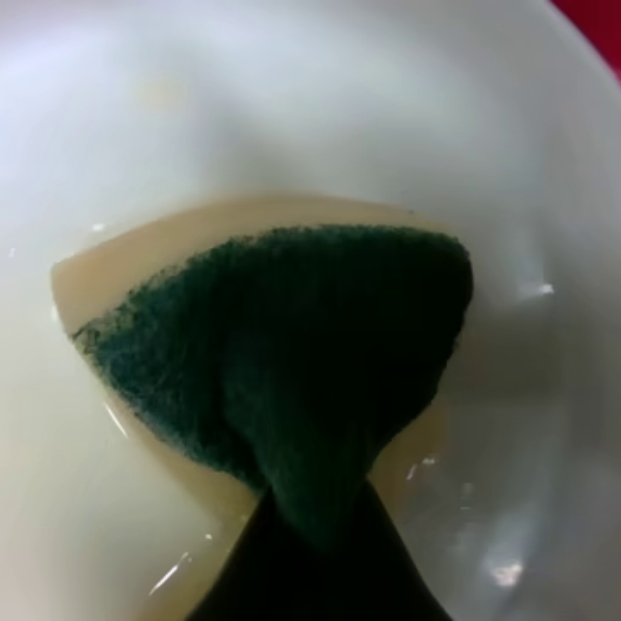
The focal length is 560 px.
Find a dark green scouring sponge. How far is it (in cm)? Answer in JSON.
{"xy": [271, 352], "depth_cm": 7.9}
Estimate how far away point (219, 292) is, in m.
0.080
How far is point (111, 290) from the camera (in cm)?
8.3
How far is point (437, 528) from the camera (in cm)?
11.3
